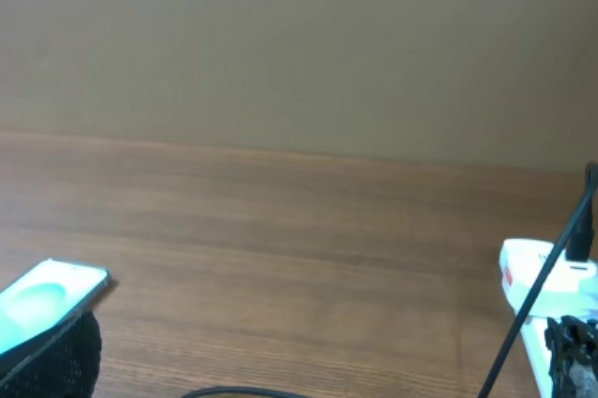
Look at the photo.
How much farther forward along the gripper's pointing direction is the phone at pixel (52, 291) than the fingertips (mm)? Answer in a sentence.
For the fingertips to be even with the phone at pixel (52, 291), the arm must advance 216 millimetres.
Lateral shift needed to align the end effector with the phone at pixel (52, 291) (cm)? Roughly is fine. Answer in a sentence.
Lining my fingers up with the phone at pixel (52, 291) takes a sideways move of 21 centimetres to the left.
